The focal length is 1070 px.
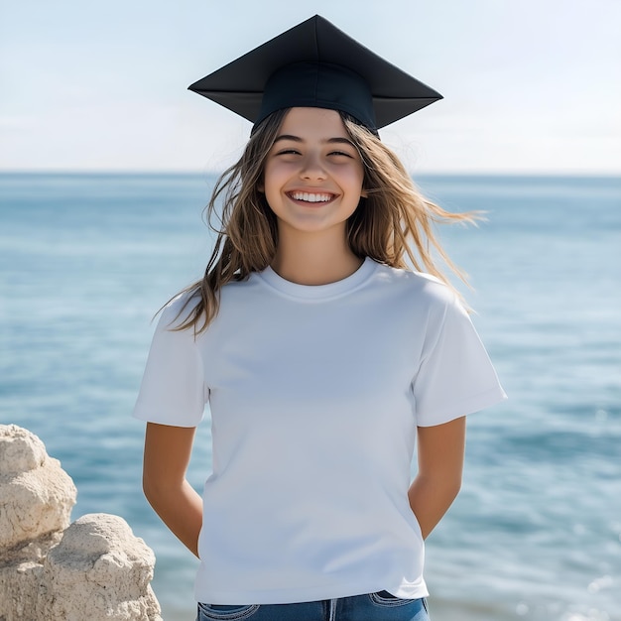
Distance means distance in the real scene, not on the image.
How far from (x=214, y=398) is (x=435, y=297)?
0.56 meters

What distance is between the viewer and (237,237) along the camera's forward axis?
2.63m

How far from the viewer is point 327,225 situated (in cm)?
251

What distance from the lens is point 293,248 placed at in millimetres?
2598

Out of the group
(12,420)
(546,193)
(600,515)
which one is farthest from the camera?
(546,193)

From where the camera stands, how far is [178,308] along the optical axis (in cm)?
248

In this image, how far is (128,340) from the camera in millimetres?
16781

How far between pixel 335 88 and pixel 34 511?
1.30 metres

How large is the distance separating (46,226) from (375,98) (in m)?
38.1

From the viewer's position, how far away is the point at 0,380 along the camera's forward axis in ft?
45.3

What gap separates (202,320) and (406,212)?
1.98 feet

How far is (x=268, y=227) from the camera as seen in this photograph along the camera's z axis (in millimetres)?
2648

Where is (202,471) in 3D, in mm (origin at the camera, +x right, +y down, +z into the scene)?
(-1023, 1532, 10164)

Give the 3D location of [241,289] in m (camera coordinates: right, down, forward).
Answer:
(-0.16, -0.05, 2.53)

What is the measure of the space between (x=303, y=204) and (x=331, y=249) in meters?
0.16

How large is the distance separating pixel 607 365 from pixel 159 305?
9.66 meters

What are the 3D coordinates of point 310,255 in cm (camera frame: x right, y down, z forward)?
(0, -13, 257)

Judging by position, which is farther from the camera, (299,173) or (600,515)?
(600,515)

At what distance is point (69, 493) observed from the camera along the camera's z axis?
283 centimetres

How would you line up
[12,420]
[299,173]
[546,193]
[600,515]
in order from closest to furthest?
[299,173] → [600,515] → [12,420] → [546,193]

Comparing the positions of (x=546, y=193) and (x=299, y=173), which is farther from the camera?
(x=546, y=193)

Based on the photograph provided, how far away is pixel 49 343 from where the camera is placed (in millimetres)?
16234

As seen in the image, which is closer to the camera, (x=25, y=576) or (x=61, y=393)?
(x=25, y=576)
